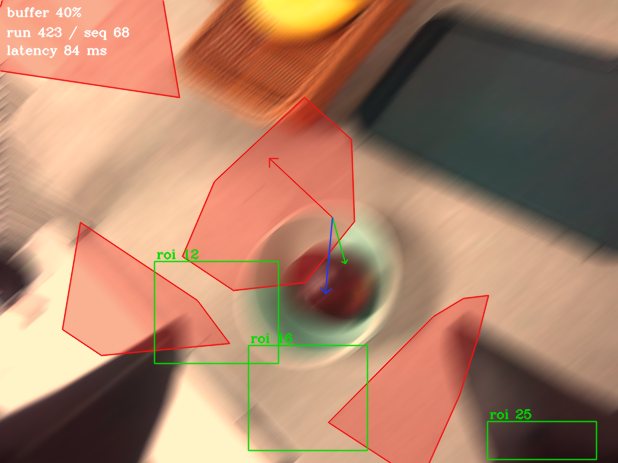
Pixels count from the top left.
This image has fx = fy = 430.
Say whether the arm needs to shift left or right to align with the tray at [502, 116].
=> Right.
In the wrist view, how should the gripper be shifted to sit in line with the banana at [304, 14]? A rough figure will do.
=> Left 1 cm, up 12 cm.
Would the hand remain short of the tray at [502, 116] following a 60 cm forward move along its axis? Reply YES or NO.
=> NO.
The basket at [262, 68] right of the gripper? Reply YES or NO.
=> NO.
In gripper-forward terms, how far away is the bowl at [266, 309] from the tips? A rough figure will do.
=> 20 cm.
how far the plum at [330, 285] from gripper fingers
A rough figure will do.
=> 19 cm.
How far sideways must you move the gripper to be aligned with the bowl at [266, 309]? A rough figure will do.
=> Left 4 cm.
